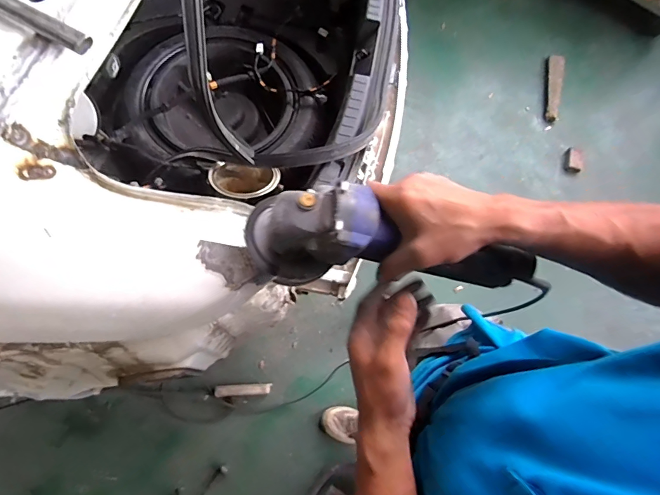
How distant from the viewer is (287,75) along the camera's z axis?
1163 mm

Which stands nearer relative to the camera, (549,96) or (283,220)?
(283,220)

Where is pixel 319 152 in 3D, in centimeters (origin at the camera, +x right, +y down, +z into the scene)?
(-2.1, -18.7, 78.6)

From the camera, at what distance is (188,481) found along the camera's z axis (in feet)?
4.14

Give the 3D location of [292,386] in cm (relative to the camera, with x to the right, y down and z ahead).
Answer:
(-12.8, 47.8, 137.6)

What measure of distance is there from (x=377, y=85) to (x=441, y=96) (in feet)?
3.54

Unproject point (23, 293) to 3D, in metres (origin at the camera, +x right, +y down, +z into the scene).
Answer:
(-0.326, 0.049, 0.424)

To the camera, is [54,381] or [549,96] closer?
[54,381]

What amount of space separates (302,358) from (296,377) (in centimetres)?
6.7

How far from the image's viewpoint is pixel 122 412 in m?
1.31

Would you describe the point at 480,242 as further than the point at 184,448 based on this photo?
No

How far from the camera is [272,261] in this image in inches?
16.20

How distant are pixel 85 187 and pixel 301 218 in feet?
0.86

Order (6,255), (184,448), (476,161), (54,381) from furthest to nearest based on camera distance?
(476,161)
(184,448)
(54,381)
(6,255)

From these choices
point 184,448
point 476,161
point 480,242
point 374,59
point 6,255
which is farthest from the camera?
point 476,161

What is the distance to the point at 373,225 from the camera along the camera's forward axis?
36.1 cm

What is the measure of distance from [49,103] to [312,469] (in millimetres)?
1268

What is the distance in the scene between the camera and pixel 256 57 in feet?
3.80

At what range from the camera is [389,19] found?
1.00 meters

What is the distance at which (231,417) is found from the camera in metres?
1.32

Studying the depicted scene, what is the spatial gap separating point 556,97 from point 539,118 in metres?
0.17

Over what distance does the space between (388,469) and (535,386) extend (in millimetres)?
148

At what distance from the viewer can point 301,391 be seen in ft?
4.49
